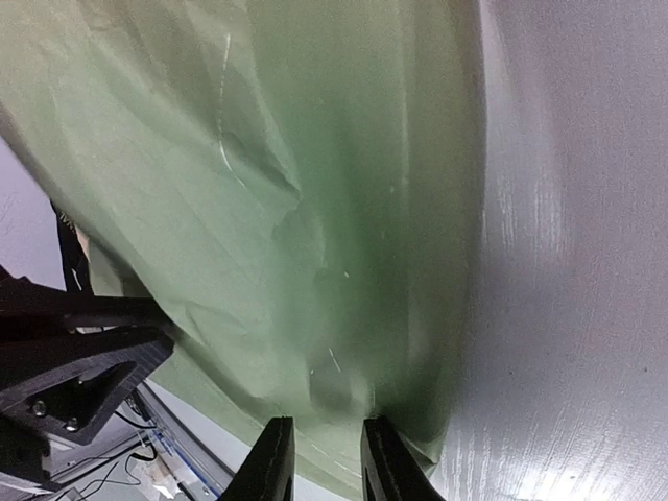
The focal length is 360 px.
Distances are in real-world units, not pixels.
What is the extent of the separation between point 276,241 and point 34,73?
0.515 feet

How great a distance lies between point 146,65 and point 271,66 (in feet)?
0.170

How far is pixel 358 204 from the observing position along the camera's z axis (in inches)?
2.66

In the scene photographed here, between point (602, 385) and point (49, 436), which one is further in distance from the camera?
point (49, 436)

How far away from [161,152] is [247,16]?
5.4 cm

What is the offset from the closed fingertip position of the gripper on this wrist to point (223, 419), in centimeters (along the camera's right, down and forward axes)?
(-5.4, 3.4, 7.1)

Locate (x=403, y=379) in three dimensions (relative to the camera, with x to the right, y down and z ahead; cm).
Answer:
(1.8, 2.9, 7.7)

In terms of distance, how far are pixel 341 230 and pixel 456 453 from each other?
6.3cm

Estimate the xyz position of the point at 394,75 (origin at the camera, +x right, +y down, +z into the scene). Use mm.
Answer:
(11, -28, 53)

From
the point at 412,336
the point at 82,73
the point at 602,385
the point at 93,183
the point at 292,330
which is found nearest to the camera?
the point at 602,385

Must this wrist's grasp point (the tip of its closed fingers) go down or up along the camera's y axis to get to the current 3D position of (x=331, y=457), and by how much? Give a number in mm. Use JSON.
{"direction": "down", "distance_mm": 23}

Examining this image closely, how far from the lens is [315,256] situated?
7.9 centimetres

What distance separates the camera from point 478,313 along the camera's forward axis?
6.0 cm

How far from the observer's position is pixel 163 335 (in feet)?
0.411

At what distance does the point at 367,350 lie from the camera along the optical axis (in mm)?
81

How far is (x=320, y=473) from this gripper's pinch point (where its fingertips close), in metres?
0.051

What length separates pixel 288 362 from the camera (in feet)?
0.339

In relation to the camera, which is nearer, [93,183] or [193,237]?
[193,237]

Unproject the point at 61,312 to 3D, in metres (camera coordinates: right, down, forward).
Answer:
(-0.105, 0.024, 0.114)

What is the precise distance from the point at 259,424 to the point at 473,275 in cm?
12.3

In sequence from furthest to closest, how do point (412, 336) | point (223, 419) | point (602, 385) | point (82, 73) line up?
point (223, 419) > point (82, 73) > point (412, 336) > point (602, 385)

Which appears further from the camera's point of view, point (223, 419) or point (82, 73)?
point (223, 419)

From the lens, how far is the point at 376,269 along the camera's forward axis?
0.233 ft

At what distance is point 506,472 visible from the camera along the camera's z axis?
0.223 feet

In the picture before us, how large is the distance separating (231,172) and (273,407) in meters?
0.085

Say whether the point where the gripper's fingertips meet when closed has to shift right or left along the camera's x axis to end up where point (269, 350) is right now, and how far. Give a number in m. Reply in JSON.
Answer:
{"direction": "left", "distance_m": 0.020}

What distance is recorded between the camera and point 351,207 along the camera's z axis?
6.9cm
